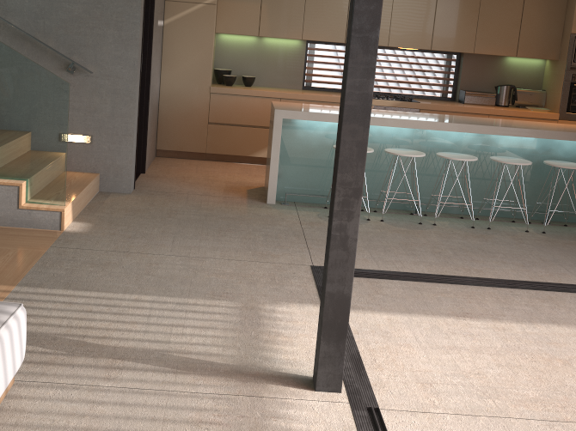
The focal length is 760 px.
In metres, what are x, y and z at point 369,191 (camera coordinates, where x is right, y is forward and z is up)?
(0.78, 7.39, 0.23)

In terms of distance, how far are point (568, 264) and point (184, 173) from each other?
13.2 ft

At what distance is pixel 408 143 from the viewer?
7.30m

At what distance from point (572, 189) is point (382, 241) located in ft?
6.98

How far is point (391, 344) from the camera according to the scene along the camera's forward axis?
4.25 m

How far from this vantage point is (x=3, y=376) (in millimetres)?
3005

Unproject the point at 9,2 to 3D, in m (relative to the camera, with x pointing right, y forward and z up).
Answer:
(-2.50, 6.60, 1.91)

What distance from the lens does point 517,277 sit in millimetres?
5619

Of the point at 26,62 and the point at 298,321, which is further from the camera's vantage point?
the point at 26,62

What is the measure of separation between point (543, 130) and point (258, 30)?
3588 mm

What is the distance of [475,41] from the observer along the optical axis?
9185mm

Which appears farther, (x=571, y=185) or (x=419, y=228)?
(x=571, y=185)

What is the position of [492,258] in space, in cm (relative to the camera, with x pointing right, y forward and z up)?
(159, 605, -33)

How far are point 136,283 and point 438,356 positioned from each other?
1863 mm

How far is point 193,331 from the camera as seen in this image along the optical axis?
161 inches

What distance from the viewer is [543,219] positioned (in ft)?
24.8

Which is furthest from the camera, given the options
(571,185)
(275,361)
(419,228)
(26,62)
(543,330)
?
(571,185)

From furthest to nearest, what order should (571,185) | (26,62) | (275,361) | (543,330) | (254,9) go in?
(254,9) > (571,185) > (26,62) > (543,330) > (275,361)

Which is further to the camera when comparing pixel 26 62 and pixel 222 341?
pixel 26 62

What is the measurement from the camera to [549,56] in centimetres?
928

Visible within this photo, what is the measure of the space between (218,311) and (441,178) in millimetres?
3320

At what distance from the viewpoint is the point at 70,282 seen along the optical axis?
465cm

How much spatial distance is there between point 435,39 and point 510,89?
119 centimetres
